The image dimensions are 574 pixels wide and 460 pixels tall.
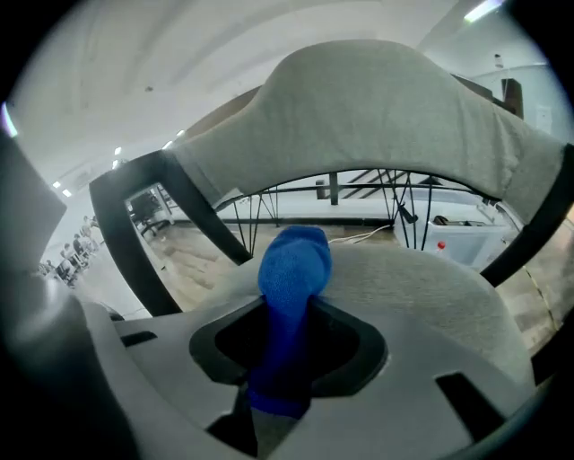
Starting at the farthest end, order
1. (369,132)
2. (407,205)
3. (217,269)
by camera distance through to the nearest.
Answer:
1. (217,269)
2. (407,205)
3. (369,132)

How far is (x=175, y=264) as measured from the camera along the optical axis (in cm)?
98.3

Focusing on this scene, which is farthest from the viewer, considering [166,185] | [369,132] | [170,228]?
[170,228]

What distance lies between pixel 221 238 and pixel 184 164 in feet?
0.411

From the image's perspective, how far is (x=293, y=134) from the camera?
0.203 m

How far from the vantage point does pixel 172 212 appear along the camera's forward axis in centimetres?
197.6

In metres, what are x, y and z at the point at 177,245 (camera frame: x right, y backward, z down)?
(-1.246, -1.251, 0.184)

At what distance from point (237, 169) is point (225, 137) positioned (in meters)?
0.051

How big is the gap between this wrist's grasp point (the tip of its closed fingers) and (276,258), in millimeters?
29

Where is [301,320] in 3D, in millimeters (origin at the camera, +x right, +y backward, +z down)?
(9, -84, 64)

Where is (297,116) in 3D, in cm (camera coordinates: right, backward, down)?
(1.4, -18.9, -19.0)

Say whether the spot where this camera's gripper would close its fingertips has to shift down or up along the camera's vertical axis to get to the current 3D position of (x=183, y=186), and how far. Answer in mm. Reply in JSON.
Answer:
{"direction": "up", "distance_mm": 110}

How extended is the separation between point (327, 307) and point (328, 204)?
3.532ft

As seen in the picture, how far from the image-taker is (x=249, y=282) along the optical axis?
0.561ft

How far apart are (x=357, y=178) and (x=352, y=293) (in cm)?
221.0

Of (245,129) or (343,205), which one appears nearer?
(245,129)

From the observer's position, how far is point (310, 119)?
191 mm

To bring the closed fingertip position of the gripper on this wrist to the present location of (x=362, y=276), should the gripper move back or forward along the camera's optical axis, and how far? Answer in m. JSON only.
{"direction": "forward", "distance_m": 0.039}

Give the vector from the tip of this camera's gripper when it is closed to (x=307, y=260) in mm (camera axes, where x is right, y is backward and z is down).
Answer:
(22, -7, -27)

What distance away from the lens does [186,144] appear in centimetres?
14.1

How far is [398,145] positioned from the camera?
166 mm

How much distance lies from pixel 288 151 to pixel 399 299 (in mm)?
260

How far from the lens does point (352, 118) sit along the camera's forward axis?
0.175 meters

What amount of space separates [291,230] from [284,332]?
0.093 metres

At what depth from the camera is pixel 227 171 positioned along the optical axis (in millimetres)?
186

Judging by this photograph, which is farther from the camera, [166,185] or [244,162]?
[244,162]

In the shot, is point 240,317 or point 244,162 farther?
point 244,162
